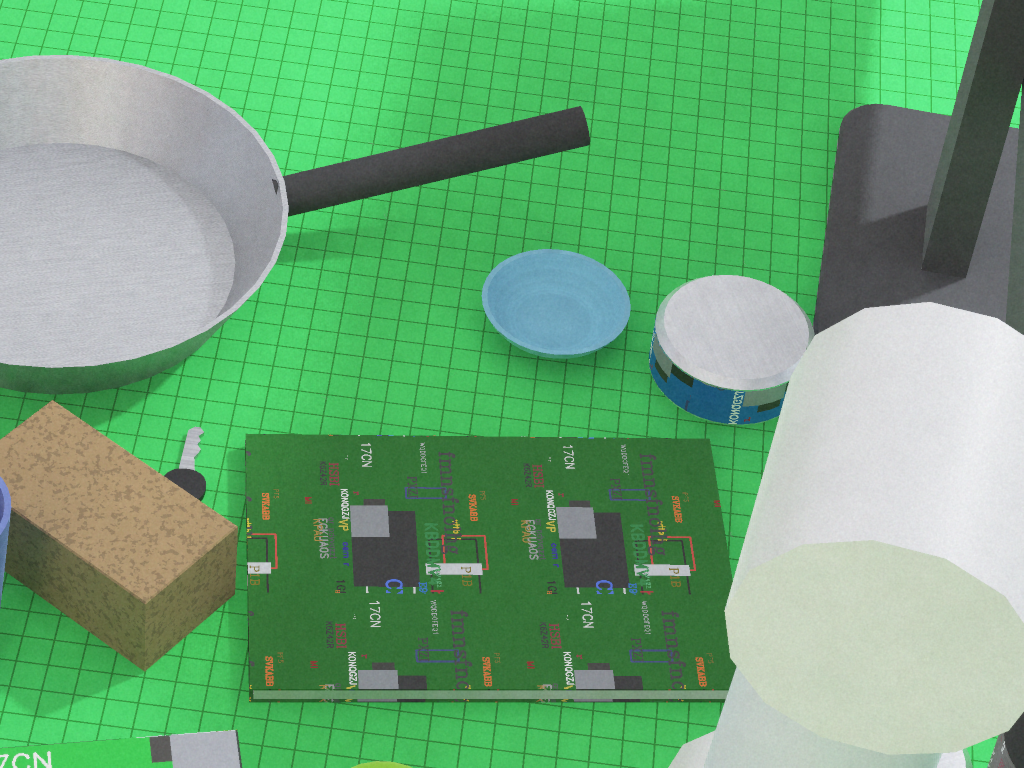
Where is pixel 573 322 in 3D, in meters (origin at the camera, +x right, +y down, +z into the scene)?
(0.033, -0.033, 1.591)

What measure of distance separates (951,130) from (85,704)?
22.39 inches

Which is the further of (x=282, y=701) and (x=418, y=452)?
(x=418, y=452)

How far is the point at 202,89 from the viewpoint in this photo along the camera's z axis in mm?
1631

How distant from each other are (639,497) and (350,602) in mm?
164

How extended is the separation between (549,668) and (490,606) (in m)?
0.046

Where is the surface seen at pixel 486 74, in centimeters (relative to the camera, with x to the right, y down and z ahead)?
(-1.5, -18.1, 173.2)

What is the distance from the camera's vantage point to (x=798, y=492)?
3.028 ft

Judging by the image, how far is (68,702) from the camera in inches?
54.73

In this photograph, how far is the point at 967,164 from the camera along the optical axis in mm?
1579

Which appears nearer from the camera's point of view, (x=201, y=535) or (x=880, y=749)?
(x=880, y=749)

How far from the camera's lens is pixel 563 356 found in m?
1.556

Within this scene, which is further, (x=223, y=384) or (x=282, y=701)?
(x=223, y=384)

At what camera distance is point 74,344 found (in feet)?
5.067

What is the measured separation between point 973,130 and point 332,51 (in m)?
0.393

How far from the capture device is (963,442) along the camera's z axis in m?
0.921

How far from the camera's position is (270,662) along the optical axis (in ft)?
4.608
